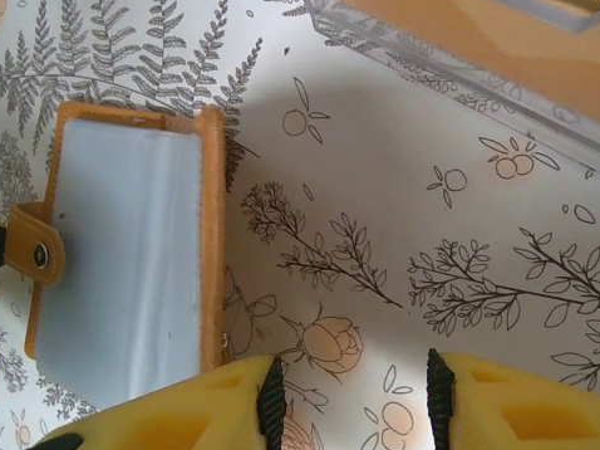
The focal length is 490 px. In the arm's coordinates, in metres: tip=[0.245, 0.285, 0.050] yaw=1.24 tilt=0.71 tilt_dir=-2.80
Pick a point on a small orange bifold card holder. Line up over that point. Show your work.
Small orange bifold card holder: pixel (122, 240)
Where the gripper would land: (423, 340)
Gap right in the picture ≈ -0.092 m
Gap up in the picture ≈ 0.027 m
Picture right, in the arm's axes = (cos(yaw), sin(yaw)) = (cos(1.24), sin(1.24)) = (0.325, 0.946)
Picture up, in the arm's axes = (-sin(yaw), cos(yaw)) = (-0.946, 0.325)
Move = gap right × picture right + gap up × picture up = -0.092 × (0.325, 0.946) + 0.027 × (-0.946, 0.325) = (-0.055, -0.078) m
Goal = tip + move = (0.245, 0.285) + (-0.055, -0.078) = (0.190, 0.207) m
Length of the move = √((-0.055)² + (-0.078)²) = 0.095 m
Lined up to begin with (within 0.02 m)? 0.095 ≥ 0.02, so no
